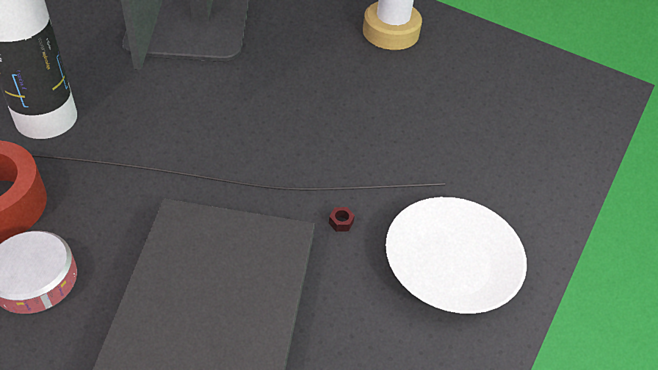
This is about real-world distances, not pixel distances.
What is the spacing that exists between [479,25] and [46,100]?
2.137 feet

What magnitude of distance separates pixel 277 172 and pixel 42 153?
0.29 metres

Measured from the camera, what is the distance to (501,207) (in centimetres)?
82.4

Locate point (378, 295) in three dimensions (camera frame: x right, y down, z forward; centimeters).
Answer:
(5.4, 12.0, 73.0)

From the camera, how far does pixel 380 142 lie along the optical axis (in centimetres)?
88.4

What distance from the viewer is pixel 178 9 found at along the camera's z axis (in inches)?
40.43

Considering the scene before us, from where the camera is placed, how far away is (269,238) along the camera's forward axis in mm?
741

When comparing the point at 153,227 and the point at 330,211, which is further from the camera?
the point at 330,211

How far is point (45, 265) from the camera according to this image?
0.69m

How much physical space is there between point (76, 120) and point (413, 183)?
0.44m

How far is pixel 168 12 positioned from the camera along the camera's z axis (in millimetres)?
1019

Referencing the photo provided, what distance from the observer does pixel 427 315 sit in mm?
718

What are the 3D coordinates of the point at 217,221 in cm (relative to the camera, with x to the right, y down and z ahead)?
(-12.4, 4.0, 75.1)

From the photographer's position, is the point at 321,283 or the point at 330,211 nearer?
the point at 321,283

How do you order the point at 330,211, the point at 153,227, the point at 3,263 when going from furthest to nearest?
the point at 330,211
the point at 153,227
the point at 3,263

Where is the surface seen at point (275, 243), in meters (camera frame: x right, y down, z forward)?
(-0.058, 0.064, 0.737)

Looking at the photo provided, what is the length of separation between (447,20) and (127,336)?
699mm

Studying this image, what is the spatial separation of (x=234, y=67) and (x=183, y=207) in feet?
0.92

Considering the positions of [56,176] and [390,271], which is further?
[56,176]

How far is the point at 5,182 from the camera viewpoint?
2.615ft

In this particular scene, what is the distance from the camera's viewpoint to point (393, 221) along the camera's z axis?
767mm

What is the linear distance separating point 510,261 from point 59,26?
28.39 inches

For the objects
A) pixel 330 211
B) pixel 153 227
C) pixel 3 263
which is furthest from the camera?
pixel 330 211
